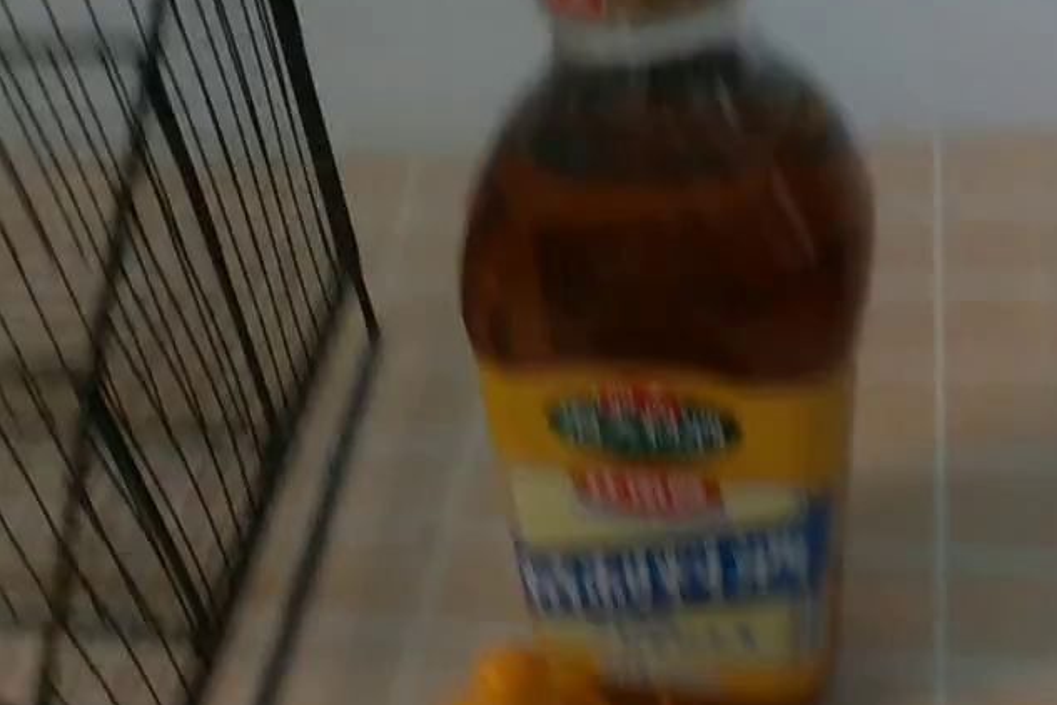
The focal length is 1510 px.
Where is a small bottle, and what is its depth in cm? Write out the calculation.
Pixel: (668, 239)
Edges: (462, 255), (865, 289)
Size in pixels = sqrt((865 - 462)^2 + (289 - 255)^2) = 404 px
Actual size ≈ 7.5 cm
Distance = focal length * actual size / size in pixels = 1510 * 7.5 / 404 = 28.0 cm
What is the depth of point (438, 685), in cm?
44.4
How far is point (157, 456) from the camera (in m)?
0.530
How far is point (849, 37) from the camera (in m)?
0.545
